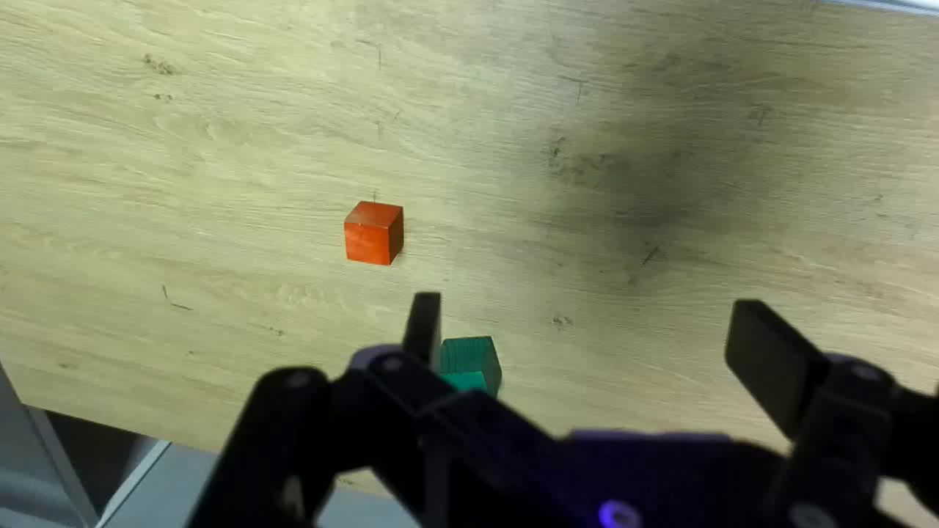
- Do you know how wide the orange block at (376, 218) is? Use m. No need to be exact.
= 0.05
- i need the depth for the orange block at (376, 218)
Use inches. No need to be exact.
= 18
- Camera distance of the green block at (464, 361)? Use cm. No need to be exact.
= 51
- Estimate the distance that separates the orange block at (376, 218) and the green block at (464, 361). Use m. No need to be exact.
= 0.16
